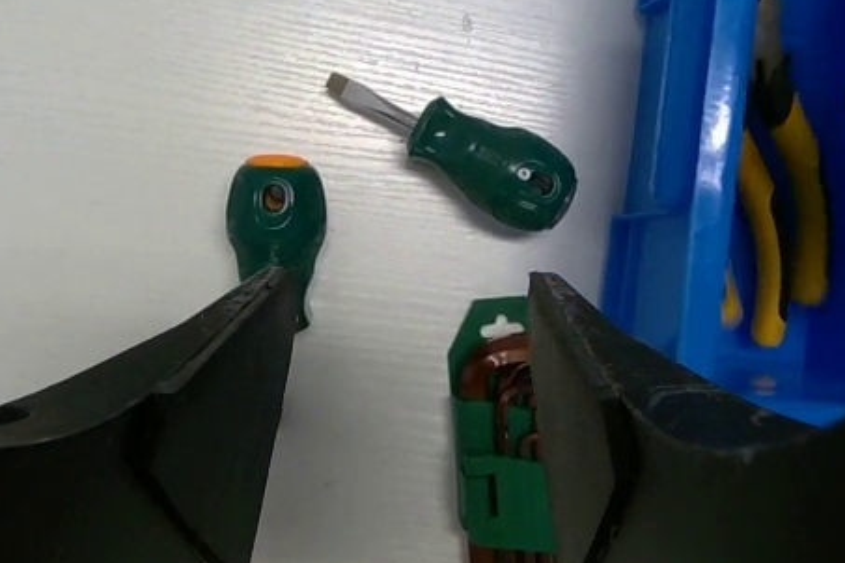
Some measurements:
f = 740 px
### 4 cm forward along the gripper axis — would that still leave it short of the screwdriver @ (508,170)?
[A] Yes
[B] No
[A]

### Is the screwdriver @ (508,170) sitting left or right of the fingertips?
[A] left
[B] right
[B]

